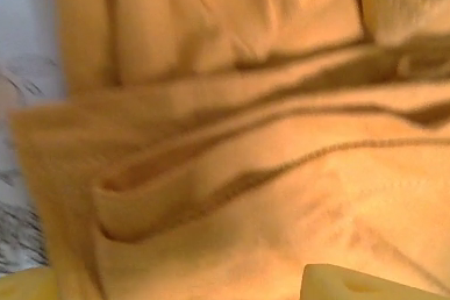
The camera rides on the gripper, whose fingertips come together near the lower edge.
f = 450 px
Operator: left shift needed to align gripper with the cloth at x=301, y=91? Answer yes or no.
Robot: No.
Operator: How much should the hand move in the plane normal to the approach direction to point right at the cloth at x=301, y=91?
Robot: Right 3.4 cm, up 2.5 cm.
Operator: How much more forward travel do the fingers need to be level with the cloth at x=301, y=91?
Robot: Approx. 4.7 cm.
